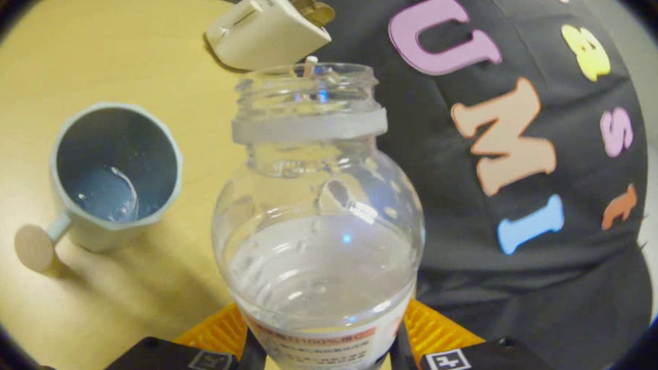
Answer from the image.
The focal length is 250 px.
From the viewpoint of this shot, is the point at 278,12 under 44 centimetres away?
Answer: yes
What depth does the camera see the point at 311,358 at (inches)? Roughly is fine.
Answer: It's about 3 inches away.
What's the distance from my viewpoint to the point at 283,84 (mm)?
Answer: It's about 62 millimetres away.
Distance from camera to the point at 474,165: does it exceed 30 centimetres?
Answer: yes
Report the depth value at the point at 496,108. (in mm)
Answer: About 613 millimetres from the camera.
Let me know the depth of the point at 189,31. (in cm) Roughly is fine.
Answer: Looks like 34 centimetres.
